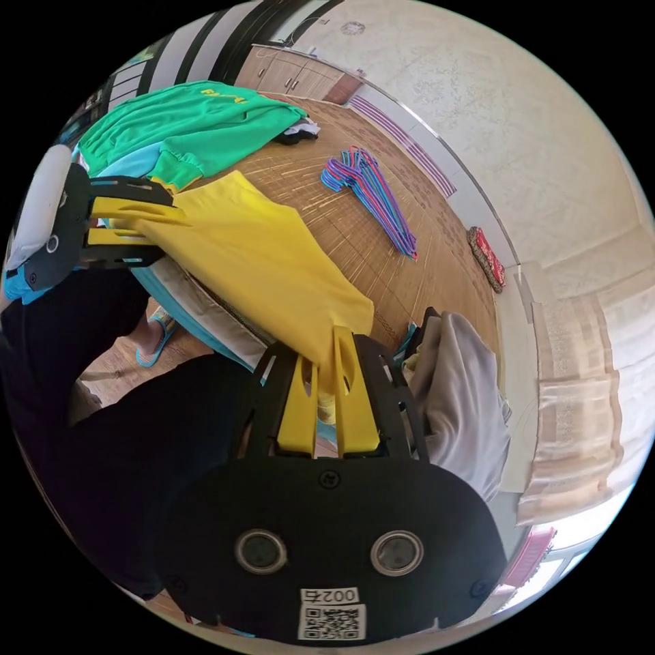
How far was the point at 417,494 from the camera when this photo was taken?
0.128 feet

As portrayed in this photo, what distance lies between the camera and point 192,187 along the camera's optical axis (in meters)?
0.210

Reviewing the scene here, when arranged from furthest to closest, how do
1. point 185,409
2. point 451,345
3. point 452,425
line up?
1. point 451,345
2. point 185,409
3. point 452,425

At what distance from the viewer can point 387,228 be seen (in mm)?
445

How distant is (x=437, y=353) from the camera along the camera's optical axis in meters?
0.212

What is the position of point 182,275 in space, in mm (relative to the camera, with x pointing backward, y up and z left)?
(-189, 68, 179)

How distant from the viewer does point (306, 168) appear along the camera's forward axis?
0.373 meters

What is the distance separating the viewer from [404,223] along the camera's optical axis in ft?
1.457

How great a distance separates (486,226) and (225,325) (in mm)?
2052

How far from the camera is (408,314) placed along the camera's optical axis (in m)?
0.428

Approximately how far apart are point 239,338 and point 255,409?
0.165m

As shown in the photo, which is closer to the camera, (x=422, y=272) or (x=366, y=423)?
(x=366, y=423)

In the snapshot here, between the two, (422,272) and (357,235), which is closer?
(357,235)

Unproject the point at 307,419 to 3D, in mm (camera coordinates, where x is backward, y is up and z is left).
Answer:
(-67, -33, 8)

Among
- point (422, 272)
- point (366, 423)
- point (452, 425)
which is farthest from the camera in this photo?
point (422, 272)

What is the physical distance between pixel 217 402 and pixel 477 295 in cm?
123.9

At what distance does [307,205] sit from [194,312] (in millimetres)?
296

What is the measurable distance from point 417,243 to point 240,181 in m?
0.566

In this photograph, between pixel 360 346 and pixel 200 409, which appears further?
pixel 200 409

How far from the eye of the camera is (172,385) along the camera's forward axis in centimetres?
16.1

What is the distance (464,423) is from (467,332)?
12.8 cm

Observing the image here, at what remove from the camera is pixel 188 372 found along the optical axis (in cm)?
17.9

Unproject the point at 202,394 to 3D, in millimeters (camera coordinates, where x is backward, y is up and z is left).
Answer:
(-175, -68, 137)
